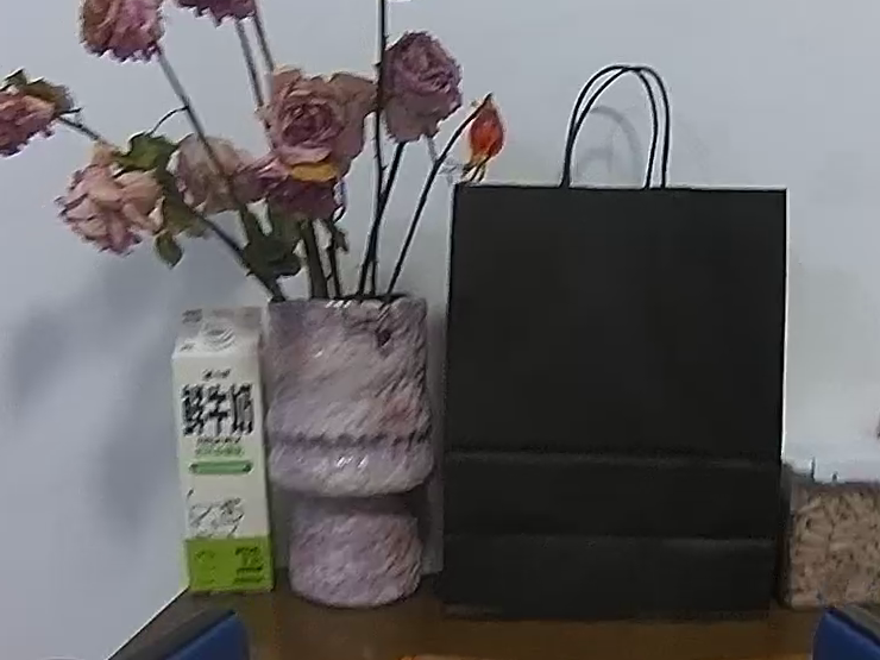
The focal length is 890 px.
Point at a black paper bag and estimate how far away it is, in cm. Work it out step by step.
Location: (615, 326)
Endpoints: (608, 616), (617, 189)
Size in pixels = √((617 - 608)² + (616 - 189)²) = 427 px
Actual size ≈ 32.2 cm
Distance = focal length × actual size / size in pixels = 890 × 32.2 / 427 = 67.1 cm
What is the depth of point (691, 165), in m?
0.73
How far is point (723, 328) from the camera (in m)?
0.64
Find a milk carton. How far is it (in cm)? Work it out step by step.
Location: (213, 369)
Endpoints: (212, 309), (230, 589)
Size in pixels = √((230 - 212)² + (589 - 309)²) = 281 px
Actual size ≈ 23.2 cm
Distance = focal length × actual size / size in pixels = 890 × 23.2 / 281 = 73.5 cm
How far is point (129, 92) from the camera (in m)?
0.74
